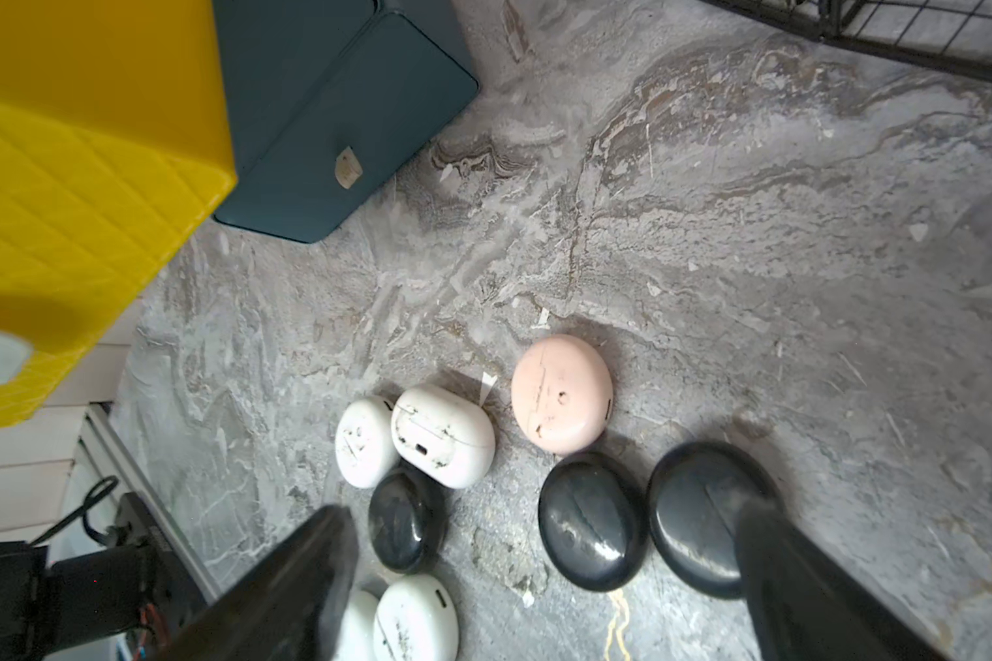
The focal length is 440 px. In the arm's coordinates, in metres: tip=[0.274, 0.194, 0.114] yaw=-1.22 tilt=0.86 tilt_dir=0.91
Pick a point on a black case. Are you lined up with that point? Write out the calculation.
Black case: at (700, 516)
Going straight down, the gripper lands at: (670, 470)
Offset right in the image ≈ 0.011 m
Offset up in the image ≈ -0.014 m
Image right, in the arm's axes = (cos(yaw), sin(yaw)) = (cos(-1.22), sin(-1.22)) = (0.344, -0.939)
Image up, in the arm's axes = (-sin(yaw), cos(yaw)) = (0.939, 0.344)
Move = offset right × image right + offset up × image up = 0.011 × (0.344, -0.939) + (-0.014) × (0.939, 0.344) = (-0.009, -0.015) m
Goal = tip + move = (0.274, 0.194) + (-0.009, -0.015) = (0.265, 0.179) m
Distance to move = √((-0.009)² + (-0.015)²) = 0.017 m
Lined up (within 0.02 m)? 0.017 < 0.02, so yes
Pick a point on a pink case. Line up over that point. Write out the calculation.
Pink case: at (560, 393)
Going straight down, the gripper lands at: (670, 470)
Offset right in the image ≈ -0.047 m
Offset up in the image ≈ 0.027 m
Image right, in the arm's axes = (cos(yaw), sin(yaw)) = (cos(-1.22), sin(-1.22)) = (0.344, -0.939)
Image up, in the arm's axes = (-sin(yaw), cos(yaw)) = (0.939, 0.344)
Move = offset right × image right + offset up × image up = -0.047 × (0.344, -0.939) + 0.027 × (0.939, 0.344) = (0.009, 0.053) m
Goal = tip + move = (0.274, 0.194) + (0.009, 0.053) = (0.283, 0.247) m
Distance to move = √(0.009² + 0.053²) = 0.054 m
Lined up already (within 0.02 m)? 0.054 ≥ 0.02, so no
